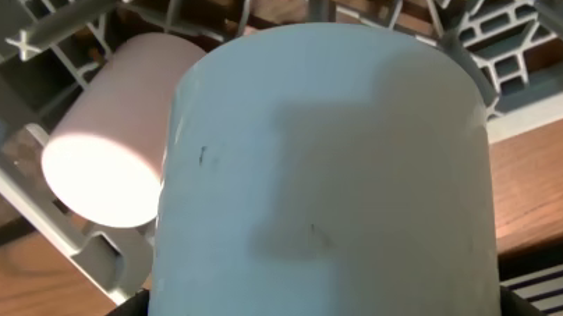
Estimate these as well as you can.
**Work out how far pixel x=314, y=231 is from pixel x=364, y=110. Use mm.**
22 millimeters

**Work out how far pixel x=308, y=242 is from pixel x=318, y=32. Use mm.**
37 millimeters

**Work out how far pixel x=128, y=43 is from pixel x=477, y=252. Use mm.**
214 millimeters

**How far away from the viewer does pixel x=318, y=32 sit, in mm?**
80 millimeters

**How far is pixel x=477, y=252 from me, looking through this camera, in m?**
0.080 meters

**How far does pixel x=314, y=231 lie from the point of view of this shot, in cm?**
7.1 centimeters

